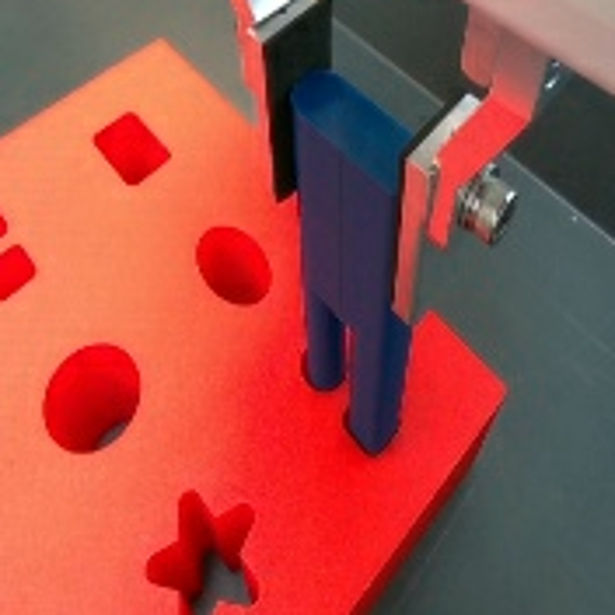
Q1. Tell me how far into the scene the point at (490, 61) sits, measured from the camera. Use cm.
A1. 10.3 cm

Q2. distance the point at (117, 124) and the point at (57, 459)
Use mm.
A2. 137 mm

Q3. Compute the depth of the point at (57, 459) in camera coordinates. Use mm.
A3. 197 mm

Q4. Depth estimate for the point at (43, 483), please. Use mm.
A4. 193 mm

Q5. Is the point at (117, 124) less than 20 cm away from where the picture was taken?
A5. nope

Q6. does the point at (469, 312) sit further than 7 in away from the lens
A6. yep

